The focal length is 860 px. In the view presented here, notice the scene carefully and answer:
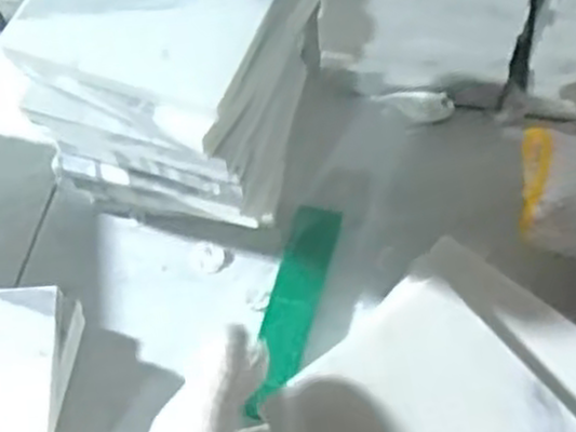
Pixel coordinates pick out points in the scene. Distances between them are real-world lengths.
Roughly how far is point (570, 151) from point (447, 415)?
14.5 centimetres

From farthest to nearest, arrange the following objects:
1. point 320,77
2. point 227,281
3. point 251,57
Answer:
point 320,77 > point 227,281 > point 251,57

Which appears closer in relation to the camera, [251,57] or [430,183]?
[251,57]

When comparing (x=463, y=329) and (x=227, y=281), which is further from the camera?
(x=227, y=281)

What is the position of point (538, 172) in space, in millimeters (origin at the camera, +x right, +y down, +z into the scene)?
(120, -21, 420)

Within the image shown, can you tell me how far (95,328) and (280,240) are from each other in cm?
10.5

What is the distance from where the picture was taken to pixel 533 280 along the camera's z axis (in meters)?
0.430

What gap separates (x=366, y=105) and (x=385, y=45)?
40 mm

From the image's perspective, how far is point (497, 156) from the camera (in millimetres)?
472

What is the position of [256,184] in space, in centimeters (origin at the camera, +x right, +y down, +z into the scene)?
(-1.6, -1.6, 42.7)

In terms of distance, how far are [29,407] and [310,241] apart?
165 millimetres

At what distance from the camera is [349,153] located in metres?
0.476

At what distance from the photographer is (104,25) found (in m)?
0.349

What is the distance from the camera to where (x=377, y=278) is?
1.433 ft

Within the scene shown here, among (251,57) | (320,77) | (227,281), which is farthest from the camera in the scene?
(320,77)

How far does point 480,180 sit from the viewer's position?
1.527ft

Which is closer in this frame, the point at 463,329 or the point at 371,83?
the point at 463,329

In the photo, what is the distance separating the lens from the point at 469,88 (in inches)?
18.84

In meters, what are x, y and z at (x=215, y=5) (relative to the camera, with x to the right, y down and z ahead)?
(-0.030, -0.087, 0.353)

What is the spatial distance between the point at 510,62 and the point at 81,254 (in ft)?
0.806

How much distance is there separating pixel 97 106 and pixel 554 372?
22.6 cm

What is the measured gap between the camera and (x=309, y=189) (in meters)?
0.461

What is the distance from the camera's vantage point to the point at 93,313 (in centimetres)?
43.0
